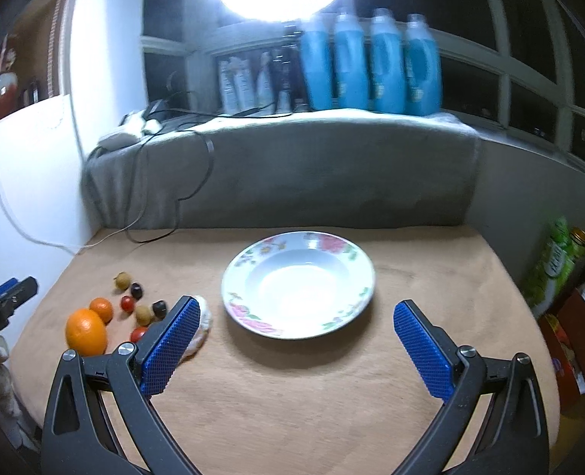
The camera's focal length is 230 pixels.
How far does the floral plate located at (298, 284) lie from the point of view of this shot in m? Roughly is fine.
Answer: 0.30 m
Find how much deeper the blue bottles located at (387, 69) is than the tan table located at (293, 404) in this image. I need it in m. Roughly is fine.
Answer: 0.26 m
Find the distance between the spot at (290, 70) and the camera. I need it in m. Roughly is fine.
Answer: 0.38 m
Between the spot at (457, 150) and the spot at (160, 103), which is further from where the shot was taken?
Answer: the spot at (160, 103)
